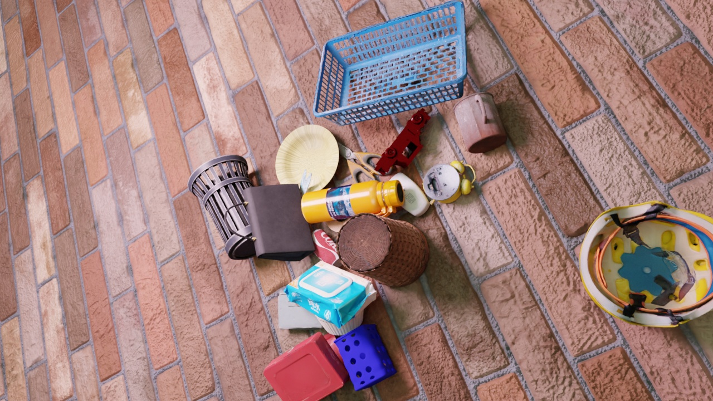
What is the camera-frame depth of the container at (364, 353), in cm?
110.4
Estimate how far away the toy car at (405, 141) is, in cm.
117.3
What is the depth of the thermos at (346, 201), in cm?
117.5
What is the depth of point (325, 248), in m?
1.19
